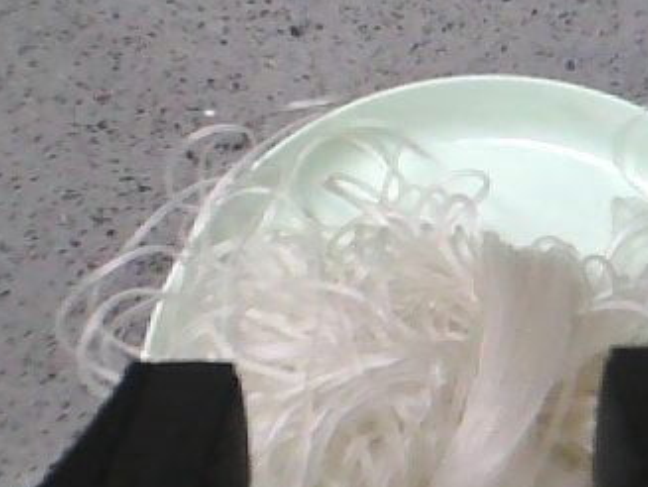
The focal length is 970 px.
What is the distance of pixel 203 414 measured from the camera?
99 millimetres

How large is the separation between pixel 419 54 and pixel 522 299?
132 millimetres

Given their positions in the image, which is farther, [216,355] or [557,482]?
[216,355]

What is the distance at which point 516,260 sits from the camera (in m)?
0.21

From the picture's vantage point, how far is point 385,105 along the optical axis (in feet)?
0.93

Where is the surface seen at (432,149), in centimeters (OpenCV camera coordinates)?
(3.2, -2.8, 28.7)

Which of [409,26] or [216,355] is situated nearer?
[216,355]

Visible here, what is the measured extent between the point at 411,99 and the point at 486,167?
0.098 ft

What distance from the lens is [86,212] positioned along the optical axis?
307 millimetres

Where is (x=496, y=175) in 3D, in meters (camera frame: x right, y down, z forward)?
(0.051, -0.020, 0.284)

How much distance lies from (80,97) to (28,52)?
2.7 centimetres

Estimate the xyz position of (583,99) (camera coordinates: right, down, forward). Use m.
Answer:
(0.074, -0.041, 0.273)

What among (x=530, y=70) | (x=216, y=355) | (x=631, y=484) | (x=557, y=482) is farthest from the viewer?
(x=530, y=70)

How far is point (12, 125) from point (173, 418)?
0.25 m

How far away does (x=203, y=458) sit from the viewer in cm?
9.2

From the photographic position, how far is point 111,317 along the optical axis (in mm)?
294

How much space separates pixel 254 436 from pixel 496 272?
0.223 feet

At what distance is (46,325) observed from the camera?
296mm

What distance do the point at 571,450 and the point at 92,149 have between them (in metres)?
0.19

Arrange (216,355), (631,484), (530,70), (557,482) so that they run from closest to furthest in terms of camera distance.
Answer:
(631,484) → (557,482) → (216,355) → (530,70)

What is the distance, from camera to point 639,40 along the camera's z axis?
30.0 cm

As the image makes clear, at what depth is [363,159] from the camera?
0.29m

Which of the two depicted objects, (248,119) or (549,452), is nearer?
(549,452)
